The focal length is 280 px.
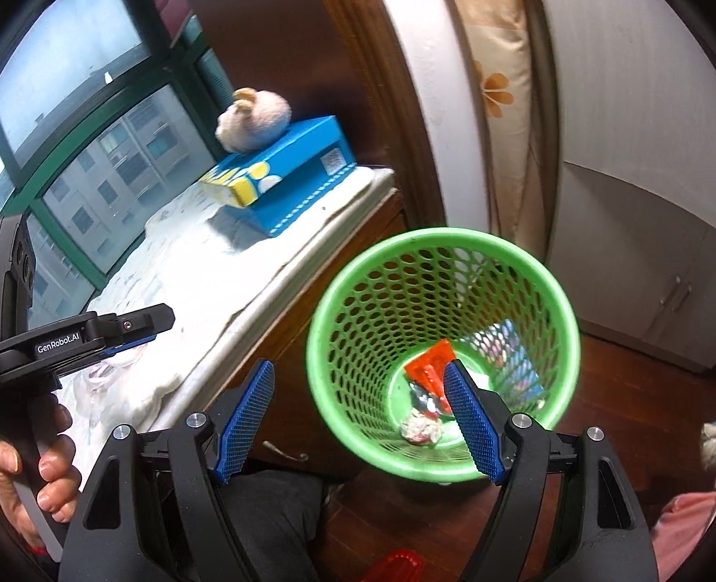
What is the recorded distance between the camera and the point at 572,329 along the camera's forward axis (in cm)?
20.9

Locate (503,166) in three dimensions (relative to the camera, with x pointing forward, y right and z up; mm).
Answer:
(548, 340, 290)

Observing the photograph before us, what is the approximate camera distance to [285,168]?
290 mm

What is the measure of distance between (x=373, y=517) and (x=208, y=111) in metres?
1.298

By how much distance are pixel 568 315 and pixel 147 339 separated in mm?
351

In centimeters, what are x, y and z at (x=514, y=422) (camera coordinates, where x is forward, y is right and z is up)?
(6.8, 4.7, -4.0)

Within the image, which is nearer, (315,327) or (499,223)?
(315,327)

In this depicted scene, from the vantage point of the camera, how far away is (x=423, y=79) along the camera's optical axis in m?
0.349

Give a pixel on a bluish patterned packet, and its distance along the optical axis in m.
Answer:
[512, 356], 0.349 m

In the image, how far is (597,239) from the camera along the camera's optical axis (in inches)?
16.01

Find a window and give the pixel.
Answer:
(83, 132)

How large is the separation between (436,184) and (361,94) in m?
0.195

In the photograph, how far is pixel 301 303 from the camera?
316mm

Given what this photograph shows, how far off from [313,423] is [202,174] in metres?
0.882

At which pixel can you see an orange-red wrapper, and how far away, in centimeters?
(432, 365), 43.1 centimeters

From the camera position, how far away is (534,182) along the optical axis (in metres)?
0.595

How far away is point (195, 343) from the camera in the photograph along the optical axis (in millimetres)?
261

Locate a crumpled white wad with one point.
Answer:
(420, 431)

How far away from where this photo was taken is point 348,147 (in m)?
0.362

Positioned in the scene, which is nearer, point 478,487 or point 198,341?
point 198,341

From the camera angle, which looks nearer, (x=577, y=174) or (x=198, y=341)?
(x=198, y=341)
